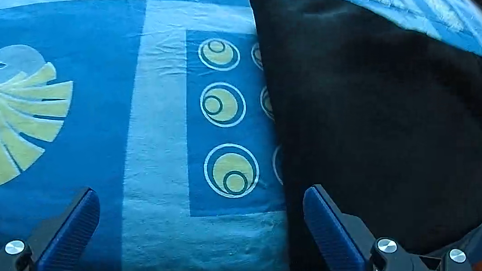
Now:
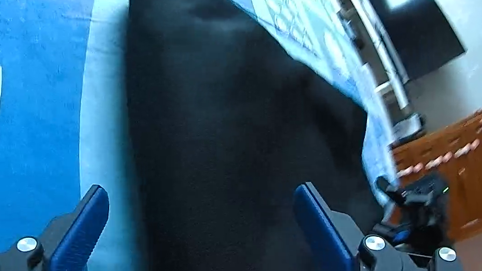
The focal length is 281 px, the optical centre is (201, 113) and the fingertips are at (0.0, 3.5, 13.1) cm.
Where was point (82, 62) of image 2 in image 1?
[135, 65]
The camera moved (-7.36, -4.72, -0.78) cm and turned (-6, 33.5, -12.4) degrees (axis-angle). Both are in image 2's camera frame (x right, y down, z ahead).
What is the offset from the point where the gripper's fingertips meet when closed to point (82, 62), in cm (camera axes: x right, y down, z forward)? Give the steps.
Match in image 1: (135, 65)
Lens distortion: noticeable, but triangulation still works here
With the camera's turn undone = (135, 65) rotated by (6, -33.5, 12.4) degrees = (-78, -35)
Disparity in x = -78 - 82 = -160 px
Pixels from centre = -78 - 201 = -279 px
Depth = (focal length * move right - pixels from centre * move ahead) / disparity = (281 * (-7.36) - (-279) * (-0.78)) / (-160) = (-2068.16 - 217.62) / (-160) = -2285.78 / (-160) = 14.3 cm
Right of the camera: about -6.5 cm
Down from the camera: about -2.8 cm
From the fingertips = (right, down, depth) - fingertips = (-6.5, -2.8, 14.3) - (0.0, 3.5, 13.1) = (-6.5, -6.3, 1.2) cm
Would closing now pinch that exact spot? no
